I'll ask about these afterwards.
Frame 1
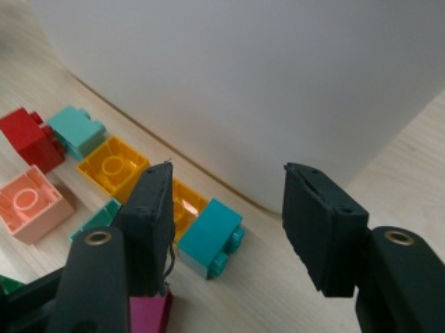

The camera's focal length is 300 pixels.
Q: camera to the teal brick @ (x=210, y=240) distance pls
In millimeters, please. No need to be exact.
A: 149 millimeters.
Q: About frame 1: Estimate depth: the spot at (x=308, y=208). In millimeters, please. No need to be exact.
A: 83 millimeters.
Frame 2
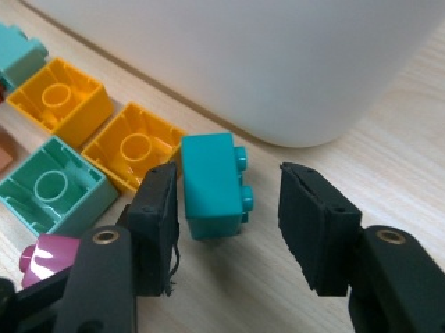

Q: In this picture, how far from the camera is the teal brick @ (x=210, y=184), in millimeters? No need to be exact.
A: 92 millimeters.
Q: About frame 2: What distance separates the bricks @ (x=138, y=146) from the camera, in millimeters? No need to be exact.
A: 130 millimeters.
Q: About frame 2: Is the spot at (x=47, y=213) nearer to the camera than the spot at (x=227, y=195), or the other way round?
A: The spot at (x=227, y=195).
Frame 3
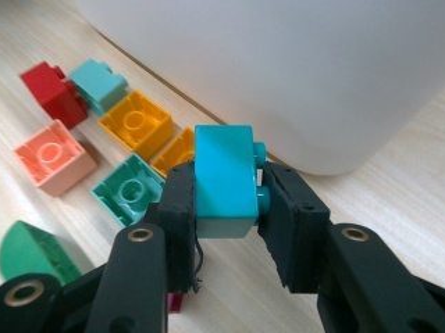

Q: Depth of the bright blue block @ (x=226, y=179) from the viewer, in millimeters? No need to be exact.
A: 95 millimeters.
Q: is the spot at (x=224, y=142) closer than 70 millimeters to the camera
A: No.
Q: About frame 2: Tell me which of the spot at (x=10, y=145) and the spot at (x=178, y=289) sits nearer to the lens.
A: The spot at (x=178, y=289).
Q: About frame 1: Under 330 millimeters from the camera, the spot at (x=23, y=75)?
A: Yes.
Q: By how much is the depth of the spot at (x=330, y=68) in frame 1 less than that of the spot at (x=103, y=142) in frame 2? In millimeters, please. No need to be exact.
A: 30 millimeters.
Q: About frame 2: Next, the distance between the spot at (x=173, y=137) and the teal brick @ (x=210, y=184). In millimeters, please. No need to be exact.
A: 44 millimeters.
